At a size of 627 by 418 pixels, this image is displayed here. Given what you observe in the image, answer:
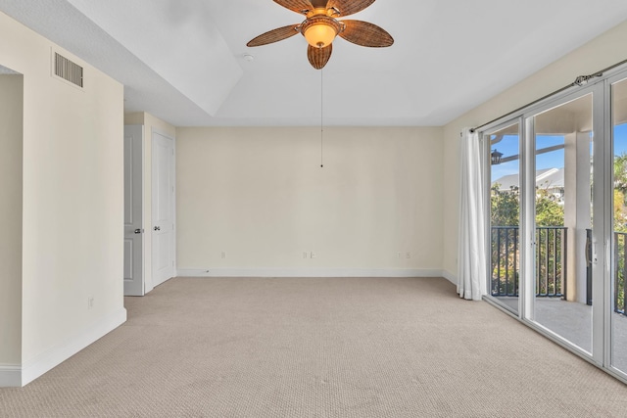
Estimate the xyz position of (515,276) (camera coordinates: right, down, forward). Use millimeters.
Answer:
(2690, 899, 4176)

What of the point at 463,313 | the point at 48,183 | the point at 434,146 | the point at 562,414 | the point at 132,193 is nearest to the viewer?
the point at 562,414

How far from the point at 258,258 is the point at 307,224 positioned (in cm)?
109

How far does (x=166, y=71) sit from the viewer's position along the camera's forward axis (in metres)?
3.25

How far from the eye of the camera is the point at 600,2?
214 centimetres

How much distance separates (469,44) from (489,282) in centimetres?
310

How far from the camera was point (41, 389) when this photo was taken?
2.30m

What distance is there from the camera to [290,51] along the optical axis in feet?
12.6

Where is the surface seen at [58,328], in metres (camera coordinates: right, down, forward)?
(-2.18, 1.02, 2.68)

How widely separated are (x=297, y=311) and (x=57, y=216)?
8.61 feet

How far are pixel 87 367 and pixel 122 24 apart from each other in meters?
2.78

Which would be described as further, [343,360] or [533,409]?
[343,360]

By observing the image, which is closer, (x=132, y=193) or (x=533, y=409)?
(x=533, y=409)

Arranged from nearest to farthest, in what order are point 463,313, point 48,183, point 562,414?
point 562,414 < point 48,183 < point 463,313

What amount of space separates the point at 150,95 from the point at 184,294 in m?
2.77

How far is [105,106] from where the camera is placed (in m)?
3.25

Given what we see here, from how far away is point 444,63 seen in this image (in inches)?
144

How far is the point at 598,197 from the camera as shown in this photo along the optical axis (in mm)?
2527

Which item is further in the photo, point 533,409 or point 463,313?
point 463,313

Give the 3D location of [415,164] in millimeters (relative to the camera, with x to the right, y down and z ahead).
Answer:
(1841, -793, 5648)

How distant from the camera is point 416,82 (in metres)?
4.42

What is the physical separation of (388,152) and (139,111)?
4.06 metres

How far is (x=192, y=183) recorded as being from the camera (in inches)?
224
